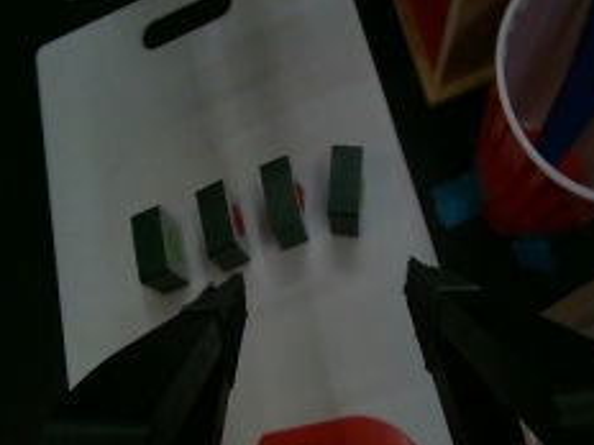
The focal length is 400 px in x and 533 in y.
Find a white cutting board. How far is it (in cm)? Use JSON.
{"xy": [129, 129], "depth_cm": 34.2}
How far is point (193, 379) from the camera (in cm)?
9.3
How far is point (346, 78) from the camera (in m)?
0.324
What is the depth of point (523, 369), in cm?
7.9
